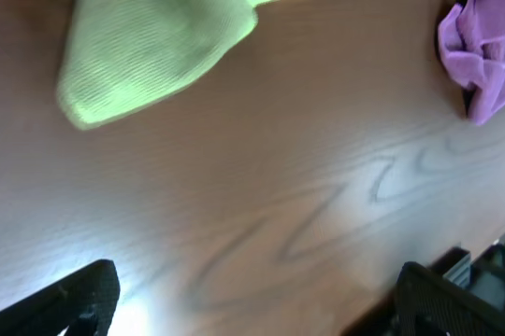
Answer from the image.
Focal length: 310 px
1. If the lime-green cloth near (146, 45) were pushed to the left in the image, would it end up nearer the photo's centre?
a: no
b: yes
a
2. Is the lime-green cloth near (146, 45) more or less of a hazard to an arm working on the left side of the view than to one on the right?
a: more
b: less
a
